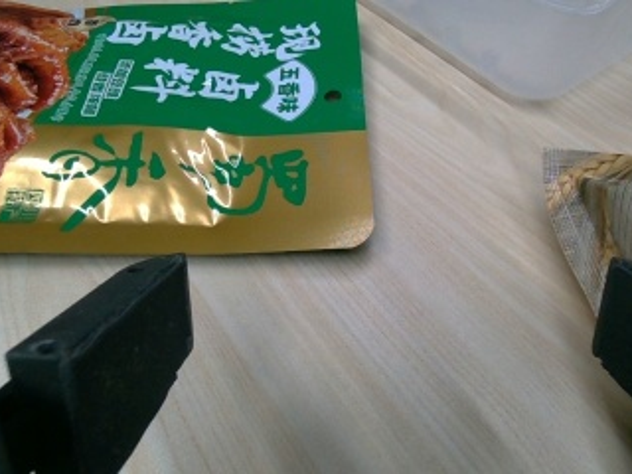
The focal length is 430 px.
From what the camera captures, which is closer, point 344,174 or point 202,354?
point 202,354

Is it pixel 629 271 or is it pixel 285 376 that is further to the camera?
pixel 285 376

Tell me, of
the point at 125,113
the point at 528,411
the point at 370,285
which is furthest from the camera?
the point at 125,113

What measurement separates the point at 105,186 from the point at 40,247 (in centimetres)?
3.0

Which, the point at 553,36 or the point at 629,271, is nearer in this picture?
the point at 629,271

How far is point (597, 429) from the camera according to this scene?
0.118 meters

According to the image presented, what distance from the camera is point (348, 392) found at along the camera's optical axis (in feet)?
0.420

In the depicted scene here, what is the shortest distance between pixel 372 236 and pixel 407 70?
4.17 inches

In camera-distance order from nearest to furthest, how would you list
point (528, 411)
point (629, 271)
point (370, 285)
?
point (629, 271) < point (528, 411) < point (370, 285)

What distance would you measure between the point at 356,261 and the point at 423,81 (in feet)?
0.365

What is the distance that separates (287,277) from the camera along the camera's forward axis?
151mm

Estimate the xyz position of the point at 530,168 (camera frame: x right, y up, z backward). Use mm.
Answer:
(92, 29, -177)

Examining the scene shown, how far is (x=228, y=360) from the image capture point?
0.135m

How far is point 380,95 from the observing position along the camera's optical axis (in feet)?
0.672

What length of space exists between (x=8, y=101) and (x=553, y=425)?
23.3 cm

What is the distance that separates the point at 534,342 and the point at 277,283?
8.7 cm

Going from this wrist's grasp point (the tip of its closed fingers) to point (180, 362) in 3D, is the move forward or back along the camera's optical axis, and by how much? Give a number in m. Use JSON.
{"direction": "back", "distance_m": 0.026}

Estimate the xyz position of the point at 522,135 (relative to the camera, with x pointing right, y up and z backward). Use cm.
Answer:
(9.4, 4.6, -18.8)

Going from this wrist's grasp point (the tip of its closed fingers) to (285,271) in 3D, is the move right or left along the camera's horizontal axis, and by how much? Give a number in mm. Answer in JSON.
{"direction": "left", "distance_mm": 28}

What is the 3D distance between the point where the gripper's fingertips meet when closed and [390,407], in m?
0.044

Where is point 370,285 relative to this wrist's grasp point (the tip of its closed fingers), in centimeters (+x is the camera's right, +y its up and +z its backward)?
(0.1, -0.8, -3.7)

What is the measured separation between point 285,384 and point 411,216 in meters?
0.078

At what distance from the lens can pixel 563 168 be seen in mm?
149

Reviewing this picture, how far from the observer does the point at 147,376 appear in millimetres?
74

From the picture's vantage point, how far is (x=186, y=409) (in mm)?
127

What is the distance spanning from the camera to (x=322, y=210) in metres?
0.157

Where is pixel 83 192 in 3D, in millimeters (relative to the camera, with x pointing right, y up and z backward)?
(-84, 16, -163)
